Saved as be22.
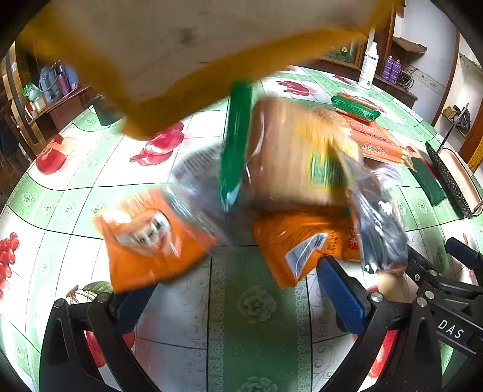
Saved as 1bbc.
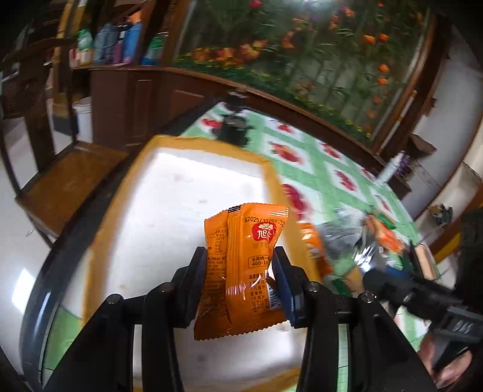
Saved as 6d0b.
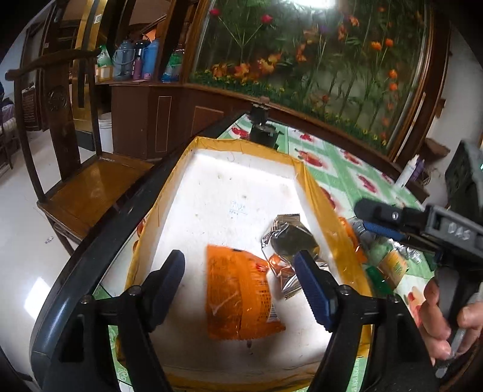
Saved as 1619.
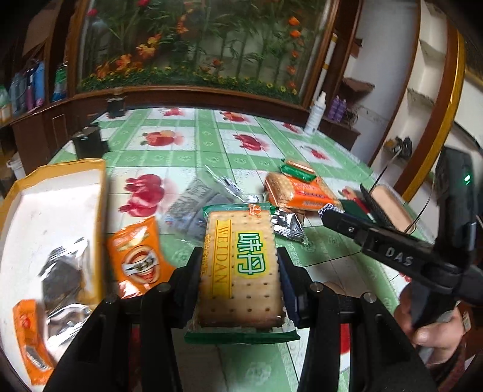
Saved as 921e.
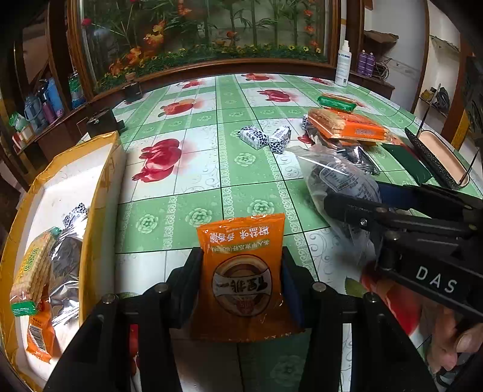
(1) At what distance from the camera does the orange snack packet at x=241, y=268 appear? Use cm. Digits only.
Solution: 11.0
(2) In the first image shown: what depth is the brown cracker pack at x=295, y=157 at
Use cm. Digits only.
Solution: 9.0
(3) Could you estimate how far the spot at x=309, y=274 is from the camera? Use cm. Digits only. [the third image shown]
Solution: 9.1
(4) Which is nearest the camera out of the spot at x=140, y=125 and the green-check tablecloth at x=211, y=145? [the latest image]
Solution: green-check tablecloth at x=211, y=145
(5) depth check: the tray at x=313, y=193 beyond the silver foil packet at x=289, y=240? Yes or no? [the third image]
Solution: yes
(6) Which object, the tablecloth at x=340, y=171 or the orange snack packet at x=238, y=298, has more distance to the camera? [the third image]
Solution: tablecloth
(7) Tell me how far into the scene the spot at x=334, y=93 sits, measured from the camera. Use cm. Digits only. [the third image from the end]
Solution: 109.0
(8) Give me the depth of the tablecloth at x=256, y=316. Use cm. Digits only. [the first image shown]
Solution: 9.4
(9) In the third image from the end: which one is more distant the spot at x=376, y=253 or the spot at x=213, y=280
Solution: spot at x=376, y=253
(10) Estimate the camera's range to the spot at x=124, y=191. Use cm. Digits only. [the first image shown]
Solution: 15.2
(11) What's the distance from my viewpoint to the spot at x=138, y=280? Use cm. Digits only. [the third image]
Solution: 11.0
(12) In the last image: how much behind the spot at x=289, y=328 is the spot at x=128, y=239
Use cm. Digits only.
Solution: 5.3
